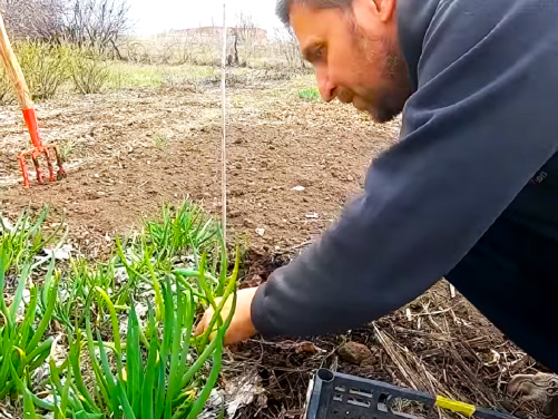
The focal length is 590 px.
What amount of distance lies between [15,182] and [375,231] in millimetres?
2812

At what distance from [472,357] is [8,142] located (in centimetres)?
399

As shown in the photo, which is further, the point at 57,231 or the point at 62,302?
the point at 57,231

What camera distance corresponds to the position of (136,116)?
6.06 meters

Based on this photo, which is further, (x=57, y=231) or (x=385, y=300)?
(x=57, y=231)

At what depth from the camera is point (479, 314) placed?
204 cm

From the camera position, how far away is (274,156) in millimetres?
4016

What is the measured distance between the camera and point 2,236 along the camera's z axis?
6.41 feet

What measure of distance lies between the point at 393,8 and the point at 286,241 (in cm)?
142

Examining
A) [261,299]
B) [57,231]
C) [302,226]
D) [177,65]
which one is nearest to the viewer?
[261,299]

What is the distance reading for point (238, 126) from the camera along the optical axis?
5.62 metres

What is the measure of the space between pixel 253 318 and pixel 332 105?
6.82m

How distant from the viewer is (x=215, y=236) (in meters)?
2.06

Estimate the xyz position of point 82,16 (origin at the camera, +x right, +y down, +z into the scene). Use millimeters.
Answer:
(-6218, -6130, 18373)

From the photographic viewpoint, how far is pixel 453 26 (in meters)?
0.84

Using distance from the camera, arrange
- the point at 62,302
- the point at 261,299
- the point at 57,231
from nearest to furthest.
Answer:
the point at 261,299 < the point at 62,302 < the point at 57,231

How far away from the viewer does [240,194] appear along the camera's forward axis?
305 cm

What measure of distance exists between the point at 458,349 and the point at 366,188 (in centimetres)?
108

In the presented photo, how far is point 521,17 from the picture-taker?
0.79 meters

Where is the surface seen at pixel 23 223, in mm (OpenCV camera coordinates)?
(-847, 46, 1919)

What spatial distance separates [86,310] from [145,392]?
0.88ft

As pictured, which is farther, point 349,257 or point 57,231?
point 57,231

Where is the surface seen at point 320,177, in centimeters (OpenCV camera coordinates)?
(24, -19, 349)
